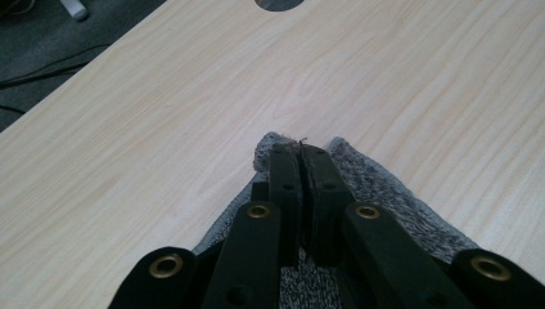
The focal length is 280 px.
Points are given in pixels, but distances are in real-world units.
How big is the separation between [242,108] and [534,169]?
0.620 feet

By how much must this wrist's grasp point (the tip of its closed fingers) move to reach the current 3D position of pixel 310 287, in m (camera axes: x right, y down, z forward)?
(0.011, 0.066, 0.039)

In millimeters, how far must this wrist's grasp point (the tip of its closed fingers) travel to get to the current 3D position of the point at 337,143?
79

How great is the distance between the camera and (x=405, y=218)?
16.0cm

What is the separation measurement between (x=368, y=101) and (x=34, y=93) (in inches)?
55.47

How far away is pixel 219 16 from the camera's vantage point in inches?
9.86

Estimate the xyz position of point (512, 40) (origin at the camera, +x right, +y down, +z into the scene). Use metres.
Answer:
(0.172, -0.082, 0.199)

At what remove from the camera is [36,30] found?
1.27m

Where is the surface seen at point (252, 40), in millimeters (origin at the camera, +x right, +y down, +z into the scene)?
(-17, -96, 234)

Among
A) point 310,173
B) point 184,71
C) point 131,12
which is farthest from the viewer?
point 131,12

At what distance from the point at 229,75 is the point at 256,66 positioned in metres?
0.02

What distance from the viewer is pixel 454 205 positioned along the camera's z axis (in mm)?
164

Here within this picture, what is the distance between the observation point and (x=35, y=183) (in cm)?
21.1

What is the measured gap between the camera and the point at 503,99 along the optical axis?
184 millimetres

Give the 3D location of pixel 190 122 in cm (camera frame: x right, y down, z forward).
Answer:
(-6.2, -2.4, 21.1)

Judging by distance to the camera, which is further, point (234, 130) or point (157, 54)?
point (157, 54)

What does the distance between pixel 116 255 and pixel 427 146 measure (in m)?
0.21

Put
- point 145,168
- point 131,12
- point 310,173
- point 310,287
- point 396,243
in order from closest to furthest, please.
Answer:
point 396,243 < point 310,173 < point 310,287 < point 145,168 < point 131,12

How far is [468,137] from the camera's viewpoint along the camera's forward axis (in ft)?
0.58

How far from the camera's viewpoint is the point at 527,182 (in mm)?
163

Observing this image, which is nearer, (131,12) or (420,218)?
(420,218)

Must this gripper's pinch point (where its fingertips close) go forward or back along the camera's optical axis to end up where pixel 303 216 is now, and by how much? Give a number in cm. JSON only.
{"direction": "back", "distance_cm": 1.9}

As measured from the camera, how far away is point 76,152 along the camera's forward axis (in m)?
0.22

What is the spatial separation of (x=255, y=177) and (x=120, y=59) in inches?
6.75

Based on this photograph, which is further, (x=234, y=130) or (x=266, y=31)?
(x=266, y=31)

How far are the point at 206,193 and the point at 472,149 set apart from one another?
174 millimetres

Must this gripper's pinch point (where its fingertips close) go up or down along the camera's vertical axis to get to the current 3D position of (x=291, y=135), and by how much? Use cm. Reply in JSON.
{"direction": "up", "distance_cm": 2.1}
